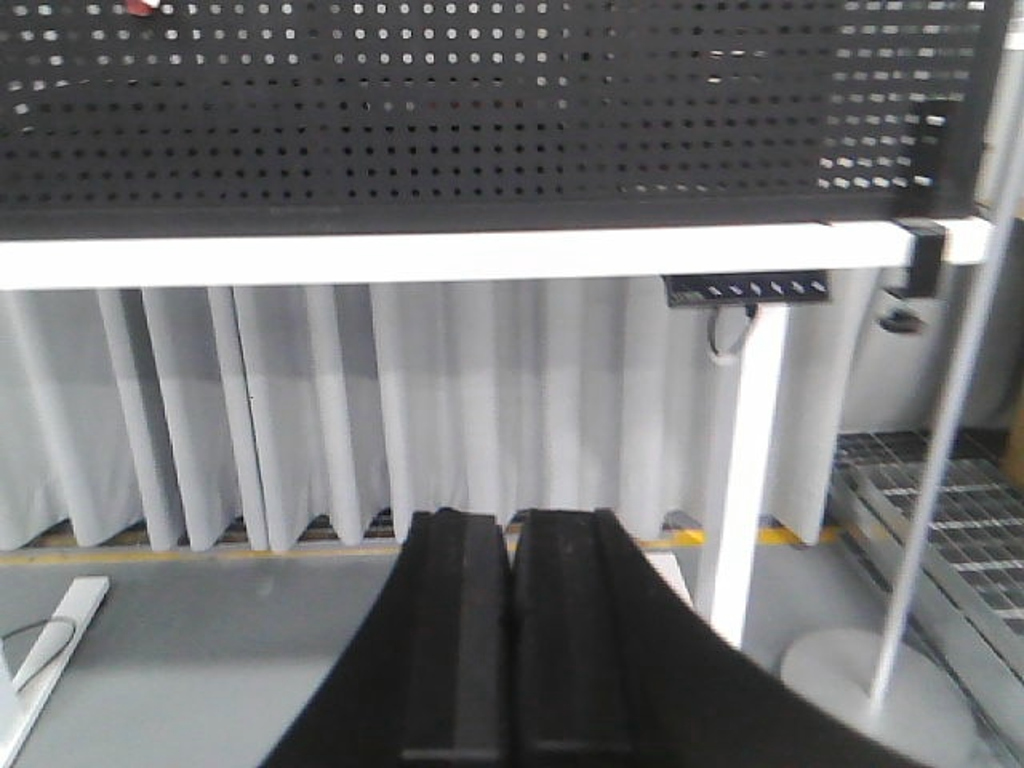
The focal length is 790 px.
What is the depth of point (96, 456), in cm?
151.3
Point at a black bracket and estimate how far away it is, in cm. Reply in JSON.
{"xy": [930, 236], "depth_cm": 62.6}
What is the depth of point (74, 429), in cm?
146.4
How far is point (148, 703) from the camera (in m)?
1.268
